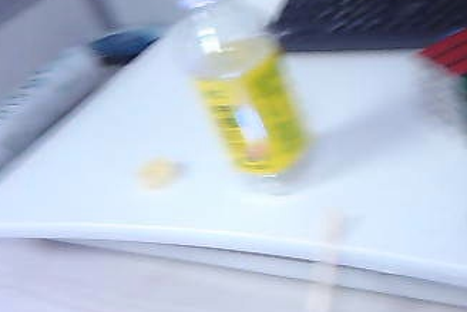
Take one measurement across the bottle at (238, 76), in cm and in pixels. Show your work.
Real size ≈ 6.1 cm
Edges: (199, 93), (280, 59)
Size in the image = √((280 − 199)² + (93 − 59)²) = 88 px
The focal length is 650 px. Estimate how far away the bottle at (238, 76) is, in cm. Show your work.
Depth = focal length × real size ÷ size in the image = 650 × 6.1 ÷ 88 = 45.1 cm
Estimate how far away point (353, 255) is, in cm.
41.7
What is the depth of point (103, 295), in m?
0.559
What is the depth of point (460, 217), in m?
0.407
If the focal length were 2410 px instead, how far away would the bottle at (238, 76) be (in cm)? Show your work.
Depth = focal length × real size ÷ size in the image = 2410 × 6.1 ÷ 88 = 167.1 cm
